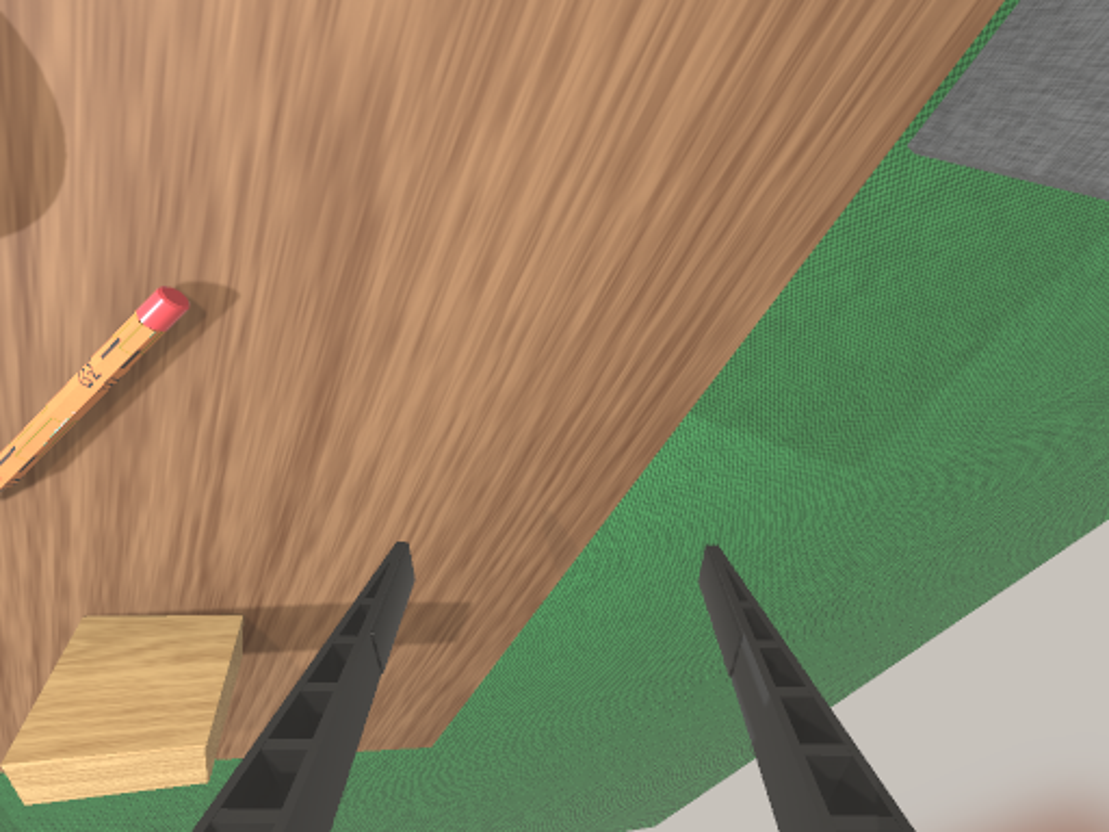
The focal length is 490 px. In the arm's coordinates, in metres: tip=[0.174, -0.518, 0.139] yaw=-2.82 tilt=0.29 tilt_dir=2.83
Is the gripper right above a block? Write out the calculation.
Block: pixel (128, 707)
Where the gripper would land: (503, 370)
Error right in the picture ≈ -0.205 m
Error up in the picture ≈ -0.138 m
Picture right, in the arm's axes = (cos(yaw), sin(yaw)) = (cos(-2.82), sin(-2.82)) = (-0.949, -0.316)
Picture up, in the arm's axes = (-sin(yaw), cos(yaw)) = (0.316, -0.949)
Move = error right * picture right + error up * picture up = -0.205 * (-0.949, -0.316) + (-0.138) * (0.316, -0.949) = (0.151, 0.196) m
Goal = tip + move = (0.174, -0.518) + (0.151, 0.196) = (0.325, -0.322) m
Length of the move = sqrt(0.151^2 + 0.196^2) = 0.247 m
Lined up (within 0.02 m)? 0.247 >= 0.02, so no
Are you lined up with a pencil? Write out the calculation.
Pencil: pixel (92, 382)
Where the gripper would land: (503, 370)
Error right in the picture ≈ -0.157 m
Error up in the picture ≈ 0.024 m (measured in the arm's xy plane; from this camera angle, the point appears below the landing spot)
Picture right, in the arm's axes = (cos(yaw), sin(yaw)) = (cos(-2.82), sin(-2.82)) = (-0.949, -0.316)
Picture up, in the arm's axes = (-sin(yaw), cos(yaw)) = (0.316, -0.949)
Move = error right * picture right + error up * picture up = -0.157 * (-0.949, -0.316) + 0.024 * (0.316, -0.949) = (0.157, 0.027) m
Goal = tip + move = (0.174, -0.518) + (0.157, 0.027) = (0.331, -0.491) m
Length of the move = sqrt(0.157^2 + 0.027^2) = 0.159 m
Lined up (within 0.02 m)? 0.159 >= 0.02, so no
